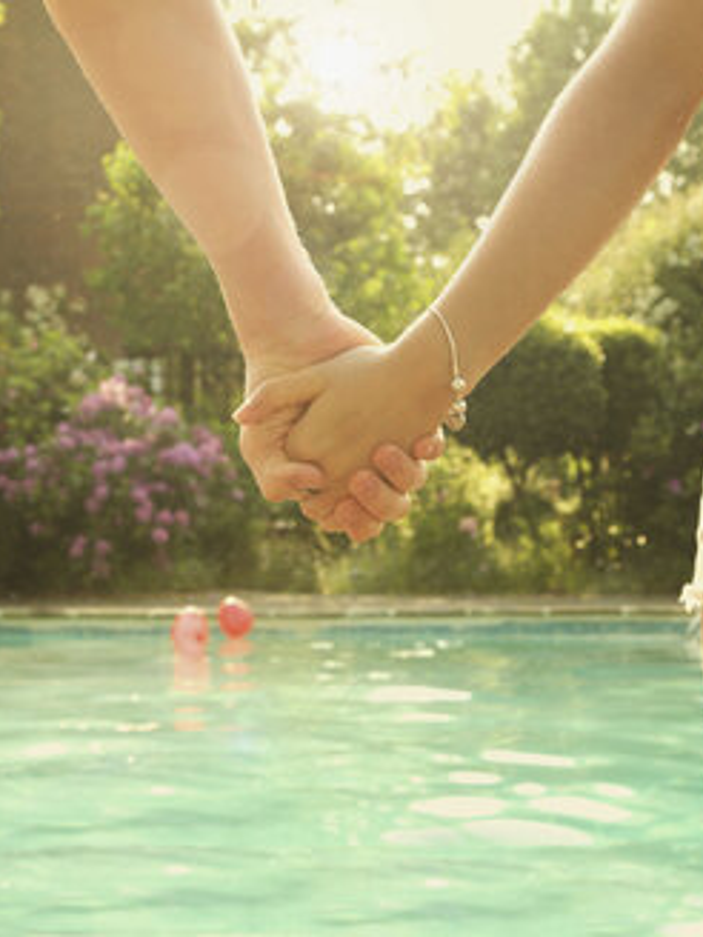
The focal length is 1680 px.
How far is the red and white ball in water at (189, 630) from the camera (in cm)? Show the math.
Edges: (190, 606), (190, 654)
Physical span ≈ 29.1 cm
Span in pixels = 654 - 606 = 48 px
Depth = focal length * physical span / span in pixels = 1680 * 29.1 / 48 = 1018.5 cm
